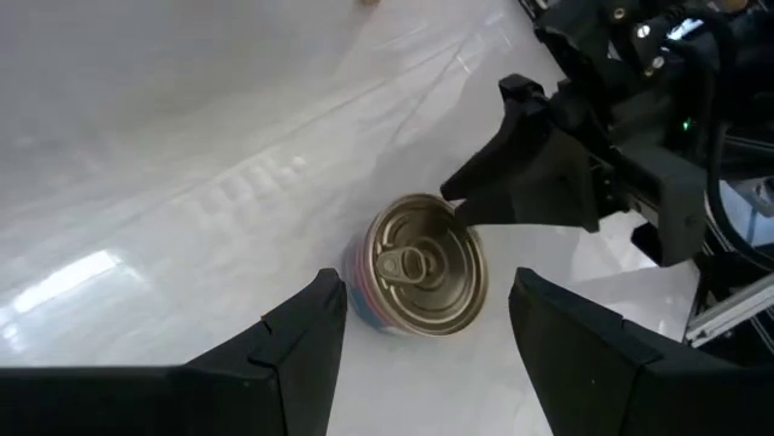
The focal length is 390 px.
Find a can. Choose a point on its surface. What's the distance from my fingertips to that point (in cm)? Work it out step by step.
Where the fingertips would meet: pixel (426, 290), depth ≈ 11.0 cm
Can: pixel (415, 264), depth ≈ 22.8 cm
Forward = object depth - fingertip depth = 22.8 - 11.0 = 11.8 cm
Right of the fingertips ≈ 0.4 cm
Down from the fingertips ≈ 0.6 cm
Total distance = √(forward² + right² + down²) = √(11.8² + 0.4² + 0.6²) = 11.8 cm
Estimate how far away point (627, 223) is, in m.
0.443
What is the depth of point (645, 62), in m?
0.190
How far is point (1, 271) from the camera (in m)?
0.167
